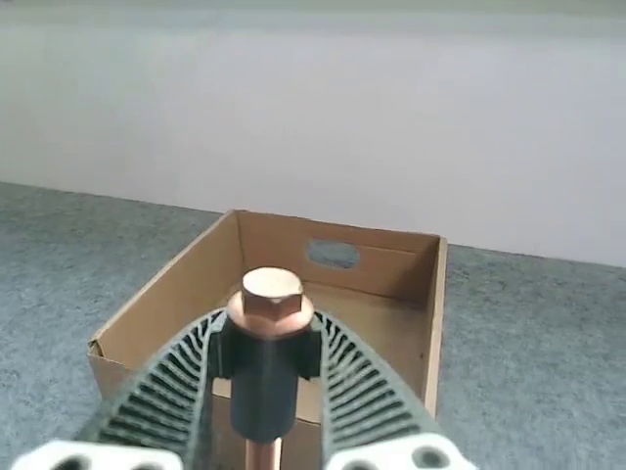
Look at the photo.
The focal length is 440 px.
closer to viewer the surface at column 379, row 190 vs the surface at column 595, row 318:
The surface at column 595, row 318.
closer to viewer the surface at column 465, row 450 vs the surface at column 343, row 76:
The surface at column 465, row 450.
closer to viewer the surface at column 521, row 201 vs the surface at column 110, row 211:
The surface at column 521, row 201.
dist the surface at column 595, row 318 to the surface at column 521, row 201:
0.126 m.
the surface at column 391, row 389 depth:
0.091 m.
